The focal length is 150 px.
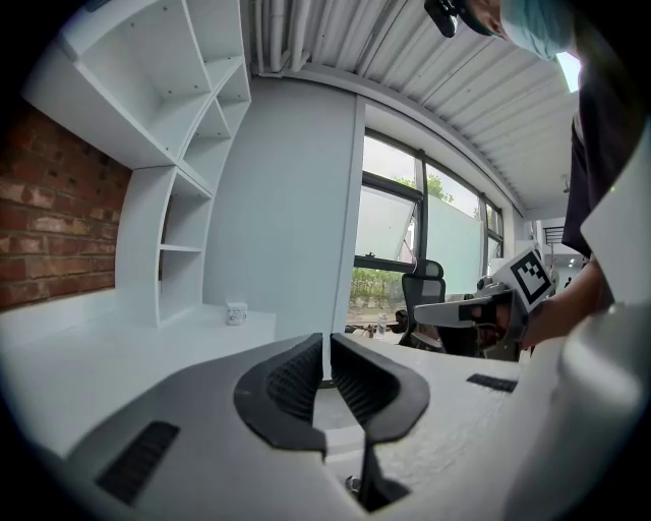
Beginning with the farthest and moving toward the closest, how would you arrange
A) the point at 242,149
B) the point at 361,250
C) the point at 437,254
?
the point at 437,254, the point at 361,250, the point at 242,149

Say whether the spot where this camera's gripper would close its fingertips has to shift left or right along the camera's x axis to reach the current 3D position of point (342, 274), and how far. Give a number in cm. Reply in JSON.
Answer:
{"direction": "right", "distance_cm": 9.4}

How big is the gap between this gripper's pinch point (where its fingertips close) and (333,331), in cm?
106.4

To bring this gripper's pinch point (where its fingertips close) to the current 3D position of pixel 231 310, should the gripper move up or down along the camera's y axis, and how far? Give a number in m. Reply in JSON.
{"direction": "down", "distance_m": 0.129}

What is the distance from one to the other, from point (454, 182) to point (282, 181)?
8.610 feet

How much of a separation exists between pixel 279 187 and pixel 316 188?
266 millimetres

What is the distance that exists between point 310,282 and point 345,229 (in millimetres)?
449

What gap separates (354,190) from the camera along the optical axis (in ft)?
3.642

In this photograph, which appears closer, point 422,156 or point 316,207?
point 316,207

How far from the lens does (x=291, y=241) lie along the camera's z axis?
1008mm

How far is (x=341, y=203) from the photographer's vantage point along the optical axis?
3.591ft

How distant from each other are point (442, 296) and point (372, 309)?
2.355 feet

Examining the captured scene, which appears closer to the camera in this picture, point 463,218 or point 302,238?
point 302,238

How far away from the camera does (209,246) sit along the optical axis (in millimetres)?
872

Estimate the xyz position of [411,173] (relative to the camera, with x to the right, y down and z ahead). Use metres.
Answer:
(1.089, -1.127, 1.709)

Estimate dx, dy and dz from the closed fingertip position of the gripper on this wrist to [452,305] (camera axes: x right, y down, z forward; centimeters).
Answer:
(14.0, 0.2, 4.0)

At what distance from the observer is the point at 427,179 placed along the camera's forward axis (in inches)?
68.29

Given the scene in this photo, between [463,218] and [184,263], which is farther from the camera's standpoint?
[463,218]

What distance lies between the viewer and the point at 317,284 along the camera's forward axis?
1.052m

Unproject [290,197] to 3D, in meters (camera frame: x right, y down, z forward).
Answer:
(-0.259, -0.427, 1.003)

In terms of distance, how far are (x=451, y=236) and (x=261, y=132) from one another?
2522 millimetres

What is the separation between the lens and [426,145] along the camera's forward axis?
153.4 centimetres

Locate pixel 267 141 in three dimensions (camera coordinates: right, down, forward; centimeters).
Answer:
(-46.0, -89.3, 95.2)

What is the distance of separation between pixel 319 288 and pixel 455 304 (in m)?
0.943

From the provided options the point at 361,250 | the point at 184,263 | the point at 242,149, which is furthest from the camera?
the point at 361,250

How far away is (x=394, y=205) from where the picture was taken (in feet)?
5.309

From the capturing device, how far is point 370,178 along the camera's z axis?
1.458 m
